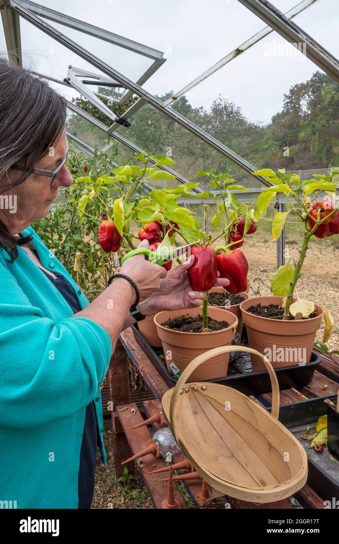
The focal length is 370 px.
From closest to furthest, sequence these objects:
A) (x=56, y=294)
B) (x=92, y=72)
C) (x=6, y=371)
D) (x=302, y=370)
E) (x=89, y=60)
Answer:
(x=6, y=371) → (x=56, y=294) → (x=302, y=370) → (x=89, y=60) → (x=92, y=72)

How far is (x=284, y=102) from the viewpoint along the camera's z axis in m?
1.91

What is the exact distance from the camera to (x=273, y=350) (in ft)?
3.41

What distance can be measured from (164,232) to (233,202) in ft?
0.91

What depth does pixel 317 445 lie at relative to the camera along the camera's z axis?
0.75 metres

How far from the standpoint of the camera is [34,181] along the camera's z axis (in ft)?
2.21

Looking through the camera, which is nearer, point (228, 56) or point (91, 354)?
point (91, 354)

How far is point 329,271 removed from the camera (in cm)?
298

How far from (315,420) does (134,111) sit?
2766 millimetres

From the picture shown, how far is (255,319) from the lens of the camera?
1056mm

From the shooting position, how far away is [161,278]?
102cm

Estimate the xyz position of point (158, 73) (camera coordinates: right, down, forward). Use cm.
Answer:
(-7, -132, 246)

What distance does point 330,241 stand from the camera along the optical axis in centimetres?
282

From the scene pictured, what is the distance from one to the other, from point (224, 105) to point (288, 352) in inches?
70.5

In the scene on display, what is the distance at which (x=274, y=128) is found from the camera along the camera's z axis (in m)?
2.04

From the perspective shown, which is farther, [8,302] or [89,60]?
[89,60]

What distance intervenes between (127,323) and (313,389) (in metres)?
0.54

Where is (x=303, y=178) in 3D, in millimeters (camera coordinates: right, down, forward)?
(748, -525, 2061)

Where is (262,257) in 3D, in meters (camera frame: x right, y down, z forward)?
(0.95, -0.14, 3.73)

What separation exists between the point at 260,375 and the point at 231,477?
1.04 ft

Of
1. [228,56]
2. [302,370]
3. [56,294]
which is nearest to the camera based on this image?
[56,294]

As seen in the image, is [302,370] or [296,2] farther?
[296,2]

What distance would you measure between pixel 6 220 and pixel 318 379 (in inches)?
36.4
